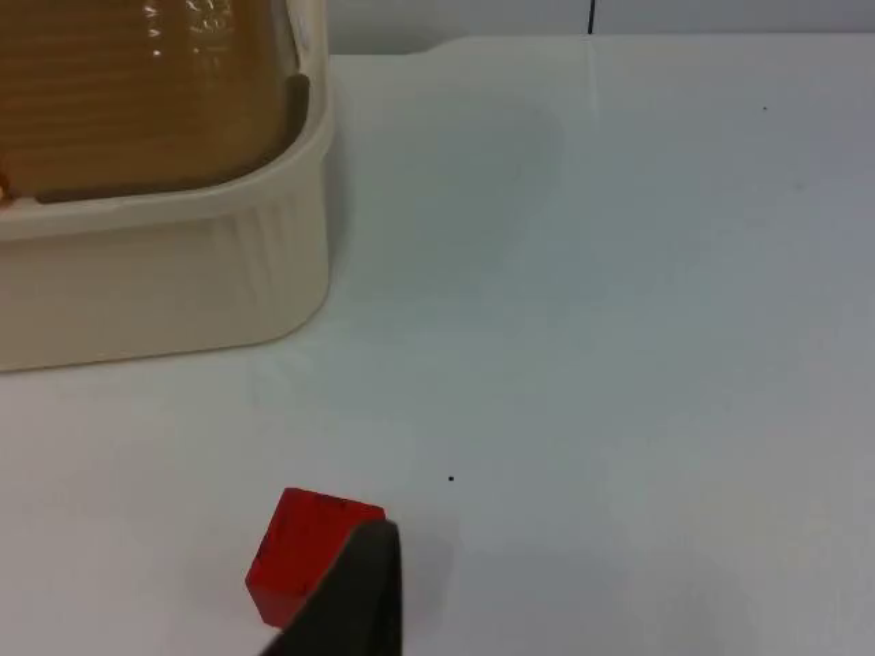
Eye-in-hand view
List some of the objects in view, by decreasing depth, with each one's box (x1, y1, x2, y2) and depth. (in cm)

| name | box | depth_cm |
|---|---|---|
| beige plastic bin | [0, 0, 334, 370] | 45.0 |
| brown cardboard box | [0, 0, 298, 201] | 38.7 |
| red cube | [246, 488, 386, 629] | 37.7 |

